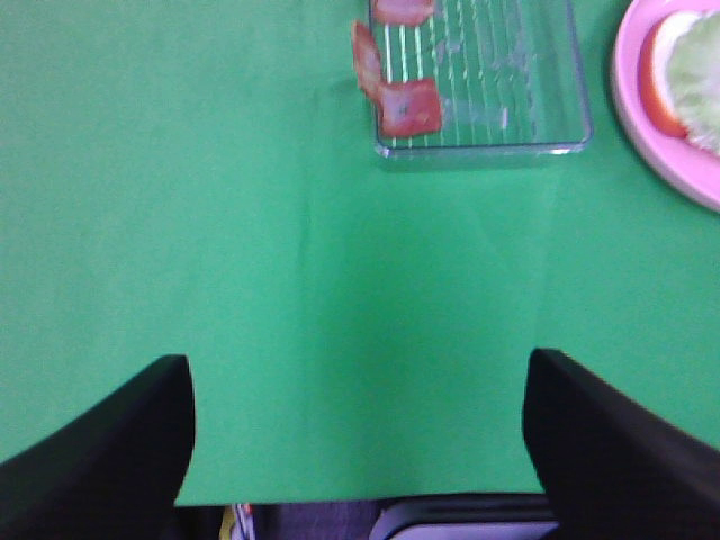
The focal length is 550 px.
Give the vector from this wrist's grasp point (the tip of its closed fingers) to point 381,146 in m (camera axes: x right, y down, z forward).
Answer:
(0.015, -0.091, 0.215)

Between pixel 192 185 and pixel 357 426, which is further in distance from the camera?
pixel 192 185

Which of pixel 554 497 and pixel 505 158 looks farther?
pixel 505 158

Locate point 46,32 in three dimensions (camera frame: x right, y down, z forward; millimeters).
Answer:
(-221, -151, 397)

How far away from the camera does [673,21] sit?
1.283ft

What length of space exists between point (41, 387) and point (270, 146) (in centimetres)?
21.0

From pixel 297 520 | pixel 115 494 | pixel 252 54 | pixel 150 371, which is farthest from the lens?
pixel 252 54

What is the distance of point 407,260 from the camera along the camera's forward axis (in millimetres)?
369

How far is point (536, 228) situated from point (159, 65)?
286 millimetres

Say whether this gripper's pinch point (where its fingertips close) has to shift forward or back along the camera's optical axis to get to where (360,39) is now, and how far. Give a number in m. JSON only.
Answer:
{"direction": "forward", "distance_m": 0.190}

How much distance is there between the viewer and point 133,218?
37.0 centimetres

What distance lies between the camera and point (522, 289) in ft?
1.206

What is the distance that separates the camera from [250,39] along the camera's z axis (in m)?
0.401

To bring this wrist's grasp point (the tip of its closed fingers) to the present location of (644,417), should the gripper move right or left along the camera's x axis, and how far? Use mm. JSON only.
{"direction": "right", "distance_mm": 46}

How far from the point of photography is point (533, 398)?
116 millimetres

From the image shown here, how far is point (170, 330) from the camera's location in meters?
0.355

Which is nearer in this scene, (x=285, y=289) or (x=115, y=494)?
(x=115, y=494)

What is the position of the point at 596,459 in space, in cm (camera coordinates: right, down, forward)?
(3.9, 3.5, 9.1)

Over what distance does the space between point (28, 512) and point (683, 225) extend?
41.1 centimetres

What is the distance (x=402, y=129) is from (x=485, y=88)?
0.229 ft

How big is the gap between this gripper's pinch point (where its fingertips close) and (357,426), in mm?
240

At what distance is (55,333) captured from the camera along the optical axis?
1.158ft

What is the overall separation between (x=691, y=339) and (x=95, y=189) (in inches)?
15.91

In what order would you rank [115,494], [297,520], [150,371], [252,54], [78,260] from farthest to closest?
[252,54] > [78,260] > [297,520] > [150,371] > [115,494]

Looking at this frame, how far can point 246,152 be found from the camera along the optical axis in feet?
1.254

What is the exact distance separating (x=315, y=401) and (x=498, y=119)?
0.229 metres

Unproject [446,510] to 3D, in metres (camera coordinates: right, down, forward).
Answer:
(0.053, 0.160, 0.337)
